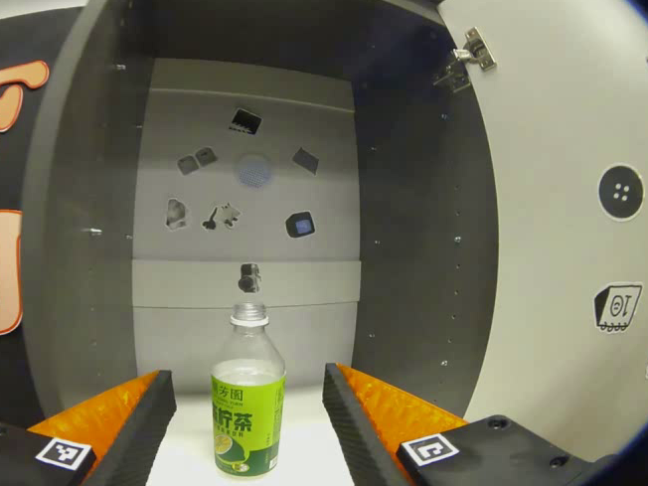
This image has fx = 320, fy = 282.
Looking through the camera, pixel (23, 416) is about 0.35 m away.
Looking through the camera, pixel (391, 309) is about 0.42 m away.
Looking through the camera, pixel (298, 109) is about 0.48 m away.
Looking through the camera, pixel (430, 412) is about 0.11 m away.
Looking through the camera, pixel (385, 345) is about 0.42 m away.
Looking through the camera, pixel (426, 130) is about 0.37 m away.
